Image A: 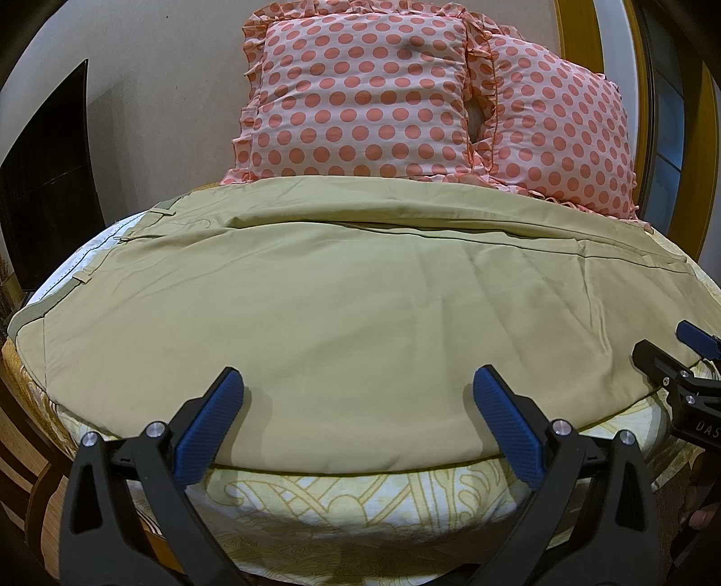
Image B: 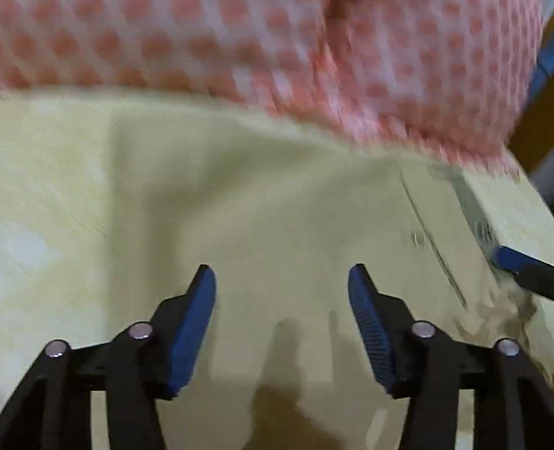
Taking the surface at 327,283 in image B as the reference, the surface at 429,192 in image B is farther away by 9.5 centimetres.
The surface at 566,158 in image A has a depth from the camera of 36.2 centimetres.
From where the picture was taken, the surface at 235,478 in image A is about 7.8 centimetres away.
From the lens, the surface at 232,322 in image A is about 14.8 centimetres away.
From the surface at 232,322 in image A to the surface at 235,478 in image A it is 9.2 centimetres.
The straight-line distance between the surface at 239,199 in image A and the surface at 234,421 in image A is 34.5 centimetres.
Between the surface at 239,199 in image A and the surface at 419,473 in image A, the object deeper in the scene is the surface at 239,199 in image A.
